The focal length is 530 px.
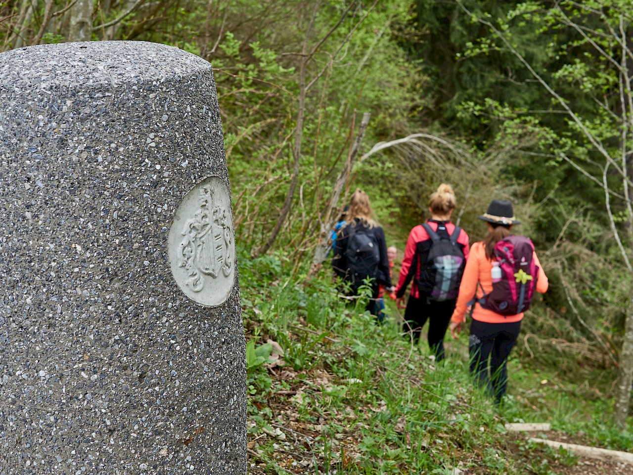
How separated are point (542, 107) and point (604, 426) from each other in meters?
10.1

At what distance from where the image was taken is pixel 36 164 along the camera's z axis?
4.78 ft

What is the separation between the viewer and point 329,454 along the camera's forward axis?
2635mm

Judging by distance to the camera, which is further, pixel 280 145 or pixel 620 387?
pixel 620 387

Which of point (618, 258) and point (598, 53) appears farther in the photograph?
point (598, 53)

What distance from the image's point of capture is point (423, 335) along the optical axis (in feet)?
31.4

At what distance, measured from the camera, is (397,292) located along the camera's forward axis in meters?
5.03

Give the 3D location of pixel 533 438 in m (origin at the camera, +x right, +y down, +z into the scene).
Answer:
(1.71, 1.58, 4.21)

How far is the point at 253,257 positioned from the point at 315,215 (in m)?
0.70

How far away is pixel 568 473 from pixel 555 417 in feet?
4.25

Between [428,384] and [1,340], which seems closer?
[1,340]

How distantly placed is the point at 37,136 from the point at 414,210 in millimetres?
11703

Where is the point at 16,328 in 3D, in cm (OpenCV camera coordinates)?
(-84, 25, 150)

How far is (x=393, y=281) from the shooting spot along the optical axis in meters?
11.3

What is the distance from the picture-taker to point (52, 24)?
181 inches

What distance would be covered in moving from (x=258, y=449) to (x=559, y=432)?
343 cm

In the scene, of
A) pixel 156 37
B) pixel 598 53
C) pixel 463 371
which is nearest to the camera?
pixel 463 371

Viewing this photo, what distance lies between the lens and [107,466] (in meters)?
1.55

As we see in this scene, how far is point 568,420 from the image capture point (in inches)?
213

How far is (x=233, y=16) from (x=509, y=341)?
576 cm

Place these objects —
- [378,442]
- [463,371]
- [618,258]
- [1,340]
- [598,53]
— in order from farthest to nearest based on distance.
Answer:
[598,53] → [618,258] → [463,371] → [378,442] → [1,340]

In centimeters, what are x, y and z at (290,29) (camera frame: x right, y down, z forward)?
(-40, -319, 822)

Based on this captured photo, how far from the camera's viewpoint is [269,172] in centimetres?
499
